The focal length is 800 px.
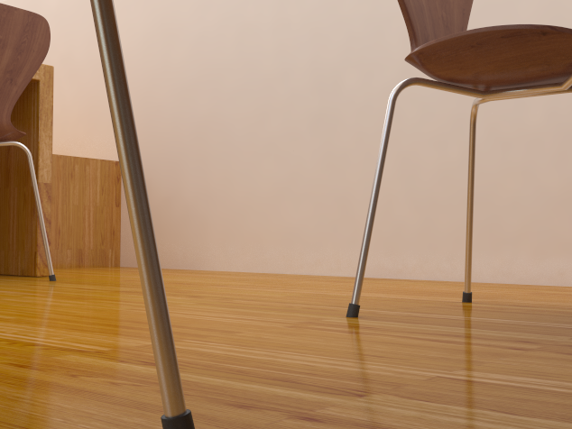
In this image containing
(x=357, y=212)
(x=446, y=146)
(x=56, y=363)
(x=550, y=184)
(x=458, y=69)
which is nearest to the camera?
(x=56, y=363)

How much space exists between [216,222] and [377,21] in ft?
2.90

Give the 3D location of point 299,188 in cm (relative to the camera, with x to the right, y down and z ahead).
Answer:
(4, -8, 262)

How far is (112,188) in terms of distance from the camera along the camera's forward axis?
308 cm

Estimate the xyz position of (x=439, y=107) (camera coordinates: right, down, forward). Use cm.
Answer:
(44, -31, 234)

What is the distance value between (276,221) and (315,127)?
337 mm

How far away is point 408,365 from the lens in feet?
2.42

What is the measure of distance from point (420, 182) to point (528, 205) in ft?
1.04

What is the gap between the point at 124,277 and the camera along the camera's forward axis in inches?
89.9

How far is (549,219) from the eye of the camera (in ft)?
7.07

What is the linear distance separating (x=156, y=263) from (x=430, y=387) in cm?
30

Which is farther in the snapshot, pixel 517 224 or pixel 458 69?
pixel 517 224

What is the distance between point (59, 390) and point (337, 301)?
3.11ft

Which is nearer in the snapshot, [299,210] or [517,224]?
[517,224]

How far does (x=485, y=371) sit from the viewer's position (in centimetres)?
71

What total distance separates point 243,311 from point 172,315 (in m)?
0.14

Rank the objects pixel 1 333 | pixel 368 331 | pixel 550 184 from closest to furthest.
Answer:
pixel 1 333
pixel 368 331
pixel 550 184

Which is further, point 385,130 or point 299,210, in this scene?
point 299,210

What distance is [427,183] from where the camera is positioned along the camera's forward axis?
2359mm

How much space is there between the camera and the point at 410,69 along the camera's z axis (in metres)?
2.40

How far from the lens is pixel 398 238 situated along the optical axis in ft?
7.90

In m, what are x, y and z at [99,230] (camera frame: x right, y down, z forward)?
(-0.71, 0.06, 3.02)

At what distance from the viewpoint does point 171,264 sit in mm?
2944
